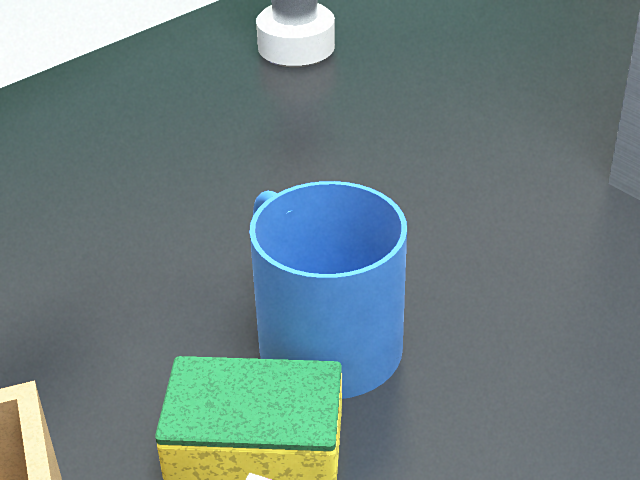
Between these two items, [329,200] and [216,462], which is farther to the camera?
[329,200]

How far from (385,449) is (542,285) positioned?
0.573 ft

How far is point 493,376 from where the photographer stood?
619mm

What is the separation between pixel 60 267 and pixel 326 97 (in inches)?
11.18

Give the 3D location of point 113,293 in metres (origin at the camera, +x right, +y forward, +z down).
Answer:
(-0.136, 0.686, 0.035)

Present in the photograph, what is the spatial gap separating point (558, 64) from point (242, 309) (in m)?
0.405

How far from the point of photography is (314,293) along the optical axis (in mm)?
557

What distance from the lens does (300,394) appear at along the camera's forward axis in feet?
1.843

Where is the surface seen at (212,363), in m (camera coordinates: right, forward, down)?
(-0.060, 0.582, 0.069)

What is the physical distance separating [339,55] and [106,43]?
5.181ft

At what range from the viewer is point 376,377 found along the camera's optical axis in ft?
1.997

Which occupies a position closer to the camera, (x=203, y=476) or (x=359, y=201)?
(x=203, y=476)

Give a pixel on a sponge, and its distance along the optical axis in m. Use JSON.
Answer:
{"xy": [250, 419], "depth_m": 0.549}

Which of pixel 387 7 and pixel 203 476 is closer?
pixel 203 476

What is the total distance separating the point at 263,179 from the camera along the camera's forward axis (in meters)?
0.784

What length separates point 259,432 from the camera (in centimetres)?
54.1

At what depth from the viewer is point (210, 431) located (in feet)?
1.780

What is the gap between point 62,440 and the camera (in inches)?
23.15
